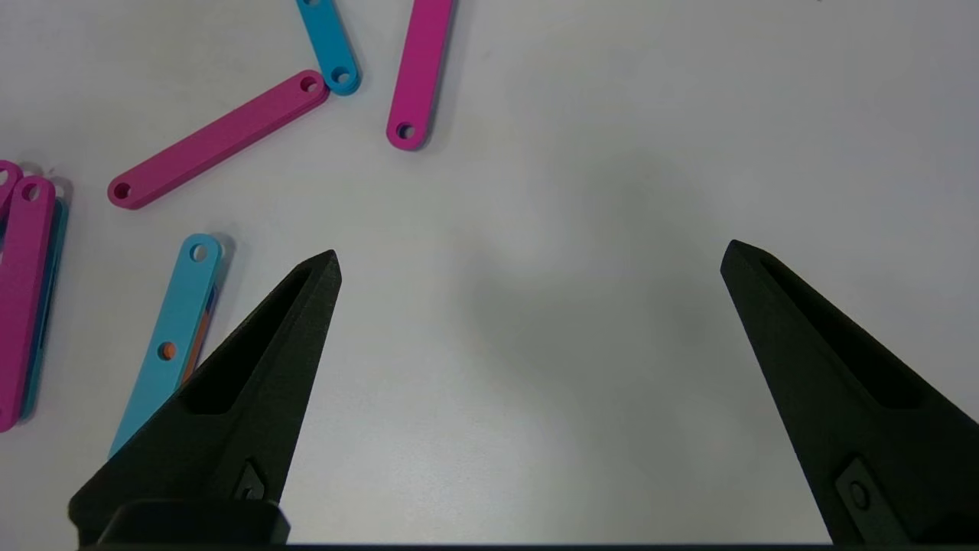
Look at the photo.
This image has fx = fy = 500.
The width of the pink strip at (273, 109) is 2.0 centimeters.
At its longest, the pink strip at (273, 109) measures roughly 12.7 centimeters.
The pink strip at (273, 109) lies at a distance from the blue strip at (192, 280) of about 9.7 centimeters.
